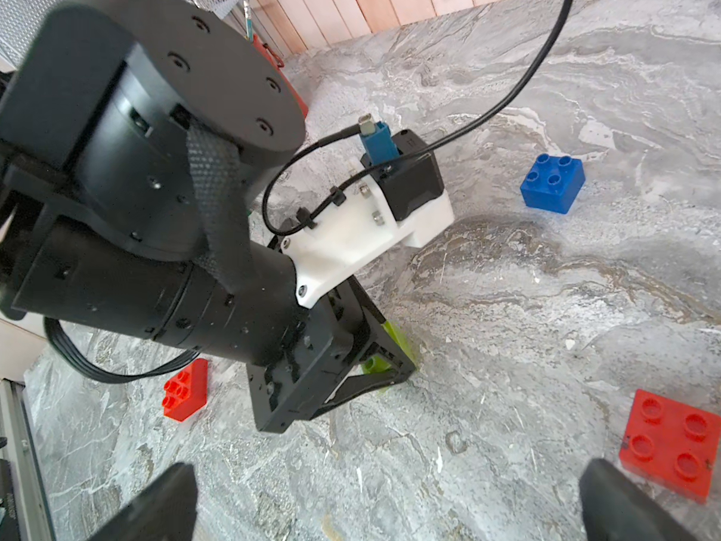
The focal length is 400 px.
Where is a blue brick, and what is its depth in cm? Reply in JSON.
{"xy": [554, 184], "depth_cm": 27.6}
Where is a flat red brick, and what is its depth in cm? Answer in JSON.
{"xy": [670, 453], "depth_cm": 17.3}
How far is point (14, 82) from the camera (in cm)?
10.6
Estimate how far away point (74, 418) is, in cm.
48.3
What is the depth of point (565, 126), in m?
0.34
